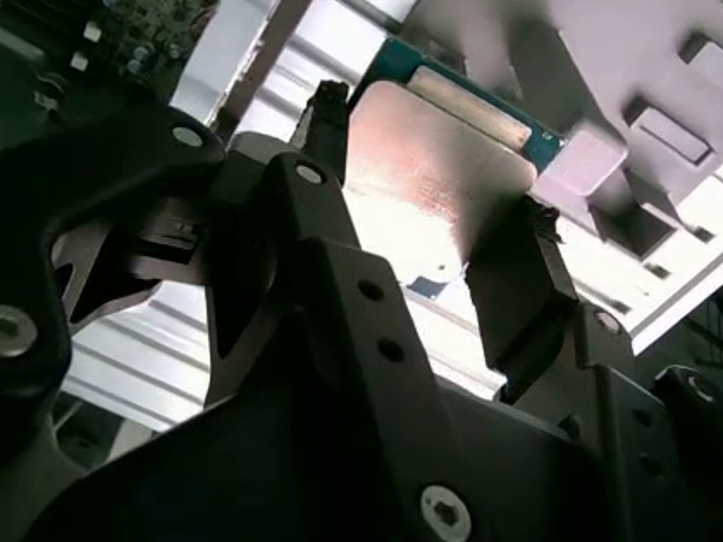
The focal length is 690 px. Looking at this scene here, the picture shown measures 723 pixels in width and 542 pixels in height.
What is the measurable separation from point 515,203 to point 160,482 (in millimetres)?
106

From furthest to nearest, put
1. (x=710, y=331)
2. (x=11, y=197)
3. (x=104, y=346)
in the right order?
(x=710, y=331)
(x=104, y=346)
(x=11, y=197)

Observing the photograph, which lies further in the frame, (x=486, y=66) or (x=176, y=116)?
(x=486, y=66)

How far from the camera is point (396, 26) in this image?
39.0 cm

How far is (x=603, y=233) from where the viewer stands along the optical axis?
42.9 centimetres

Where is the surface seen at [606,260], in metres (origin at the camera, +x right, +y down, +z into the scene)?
(0.175, -0.008, 0.485)

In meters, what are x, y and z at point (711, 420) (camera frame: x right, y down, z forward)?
(0.053, 0.023, 0.103)

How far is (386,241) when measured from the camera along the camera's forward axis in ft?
0.508

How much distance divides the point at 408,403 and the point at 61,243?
45 millimetres

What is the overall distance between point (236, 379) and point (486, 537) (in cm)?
4.5

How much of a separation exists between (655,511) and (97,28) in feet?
1.221

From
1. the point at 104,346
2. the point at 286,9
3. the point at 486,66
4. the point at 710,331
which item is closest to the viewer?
the point at 286,9

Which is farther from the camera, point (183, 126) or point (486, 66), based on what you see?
point (486, 66)

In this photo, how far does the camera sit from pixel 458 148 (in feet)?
0.460

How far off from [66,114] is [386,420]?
34.9cm

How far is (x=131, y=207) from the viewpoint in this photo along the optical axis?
94mm

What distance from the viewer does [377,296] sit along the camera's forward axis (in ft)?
0.289

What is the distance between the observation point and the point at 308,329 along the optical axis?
0.276 ft

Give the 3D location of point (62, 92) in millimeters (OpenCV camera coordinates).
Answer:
(-166, -100, 375)

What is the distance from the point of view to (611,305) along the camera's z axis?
1.680 ft

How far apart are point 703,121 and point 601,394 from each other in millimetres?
372

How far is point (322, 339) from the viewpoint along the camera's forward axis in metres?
0.081
